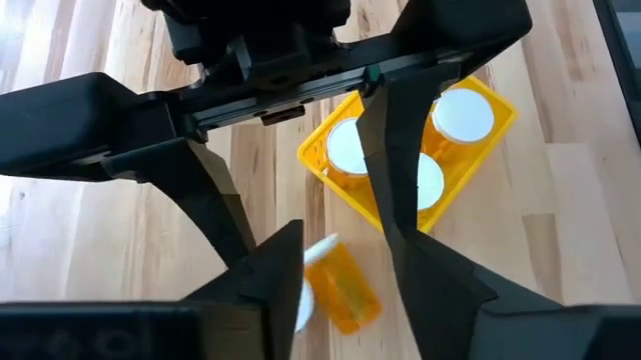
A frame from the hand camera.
What is the distance between the camera and the spot at pixel x=197, y=100, in m? Format: JSON -> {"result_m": 0.117}
Roughly how far is the spot at pixel x=494, y=38 from the spot at pixel x=282, y=86 in the actual scene, in m? Format: JSON -> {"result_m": 0.076}
Looking at this photo, what's the depth of the spot at pixel x=56, y=31, in m? Format: JSON -> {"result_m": 0.342}
Checking: how far is the spot at pixel x=586, y=259 from the spot at pixel x=56, y=31, in m? Format: JSON -> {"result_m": 0.570}
I'd like the distance from the camera to the spot at pixel x=282, y=86. Use m. Format: JSON -> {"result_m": 0.124}
The spot at pixel x=586, y=259 vs the spot at pixel x=494, y=38: is the first one farther from the camera? Format: JSON -> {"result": true}
Give the depth of the spot at pixel x=197, y=59 relative to the camera. Use m. Format: JSON -> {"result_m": 0.110}
